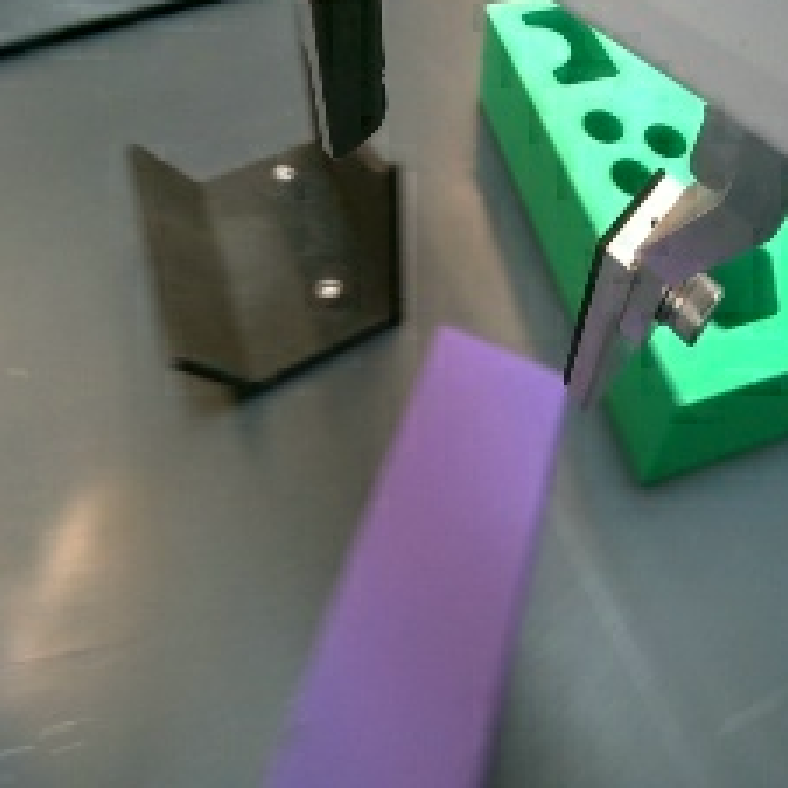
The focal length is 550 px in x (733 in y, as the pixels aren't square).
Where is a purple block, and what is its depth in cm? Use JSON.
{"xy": [404, 684], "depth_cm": 16.7}
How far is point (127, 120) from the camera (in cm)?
35.5
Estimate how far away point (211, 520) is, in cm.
22.8
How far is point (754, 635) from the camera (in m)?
0.210
